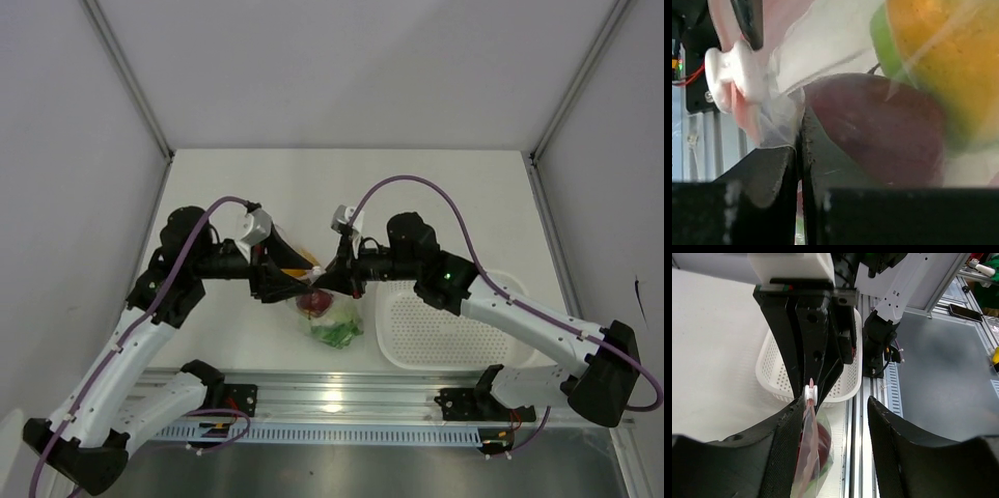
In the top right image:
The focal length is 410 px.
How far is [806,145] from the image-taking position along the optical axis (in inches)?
4.27

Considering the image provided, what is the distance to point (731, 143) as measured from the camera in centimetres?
45.0

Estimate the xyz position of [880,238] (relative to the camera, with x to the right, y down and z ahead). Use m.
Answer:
(0.003, 0.009, 0.033)

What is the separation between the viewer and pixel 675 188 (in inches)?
1.34

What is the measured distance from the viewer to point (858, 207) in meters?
0.035

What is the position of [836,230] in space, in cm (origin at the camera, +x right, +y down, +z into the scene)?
(0.0, 0.9, 3.5)

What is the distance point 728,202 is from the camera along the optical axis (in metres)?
0.034

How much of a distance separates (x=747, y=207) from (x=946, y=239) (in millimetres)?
19

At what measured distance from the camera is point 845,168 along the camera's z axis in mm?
94

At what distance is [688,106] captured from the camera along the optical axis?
46.4 cm

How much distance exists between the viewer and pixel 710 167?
0.445 meters

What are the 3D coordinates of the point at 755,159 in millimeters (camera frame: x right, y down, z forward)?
(-19, 9, 97)

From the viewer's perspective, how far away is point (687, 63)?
47.9 cm
